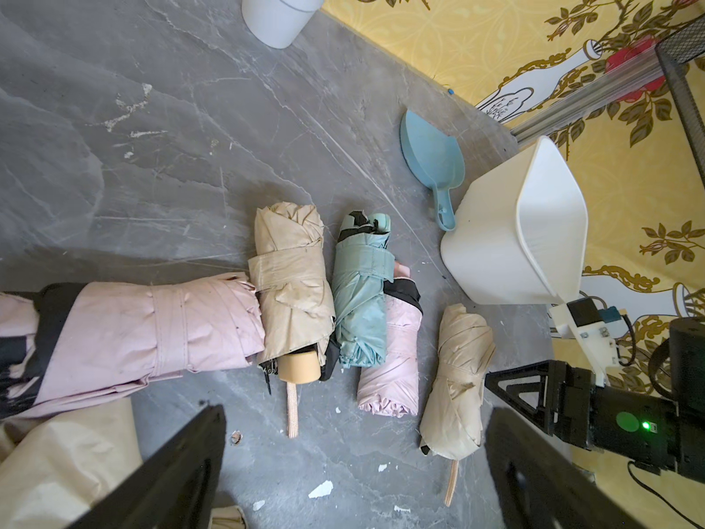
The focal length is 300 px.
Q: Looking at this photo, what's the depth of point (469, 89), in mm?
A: Around 619 mm.
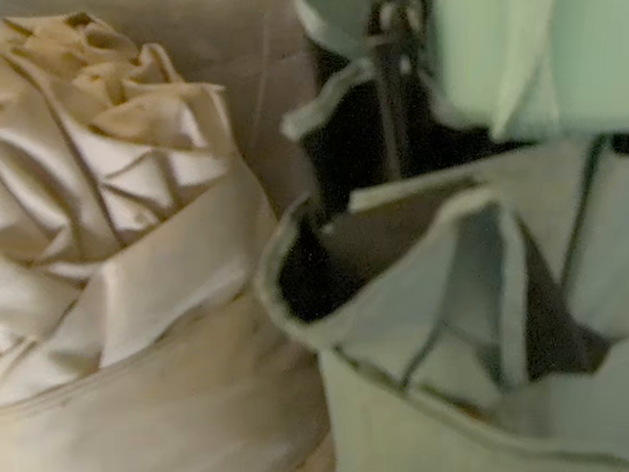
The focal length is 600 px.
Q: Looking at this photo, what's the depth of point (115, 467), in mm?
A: Around 117 mm.
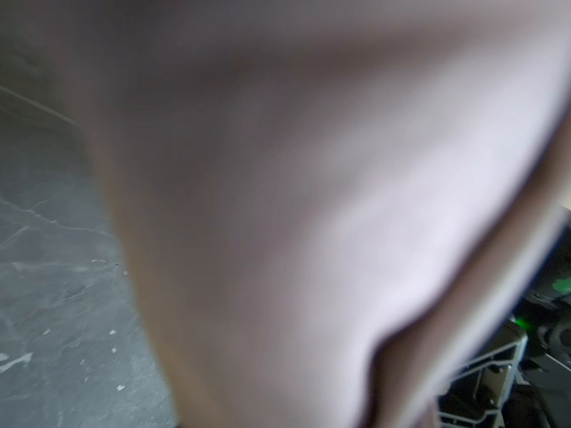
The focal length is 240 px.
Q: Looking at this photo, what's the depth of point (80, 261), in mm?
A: Around 256 mm.
